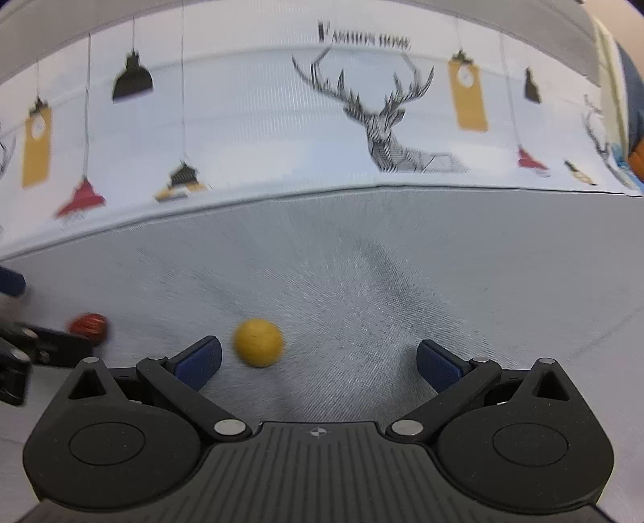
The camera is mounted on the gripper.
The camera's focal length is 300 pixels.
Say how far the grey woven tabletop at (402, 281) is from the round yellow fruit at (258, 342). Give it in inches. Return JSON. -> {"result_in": 3.9}
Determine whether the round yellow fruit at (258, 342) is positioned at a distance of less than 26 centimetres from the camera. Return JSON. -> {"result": true}
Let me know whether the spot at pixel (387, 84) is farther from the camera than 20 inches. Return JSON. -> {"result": false}
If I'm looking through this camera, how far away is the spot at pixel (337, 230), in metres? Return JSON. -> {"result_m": 0.228}
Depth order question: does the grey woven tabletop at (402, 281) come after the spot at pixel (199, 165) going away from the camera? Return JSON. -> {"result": false}
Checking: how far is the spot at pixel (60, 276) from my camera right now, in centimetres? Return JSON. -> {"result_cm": 18.7}
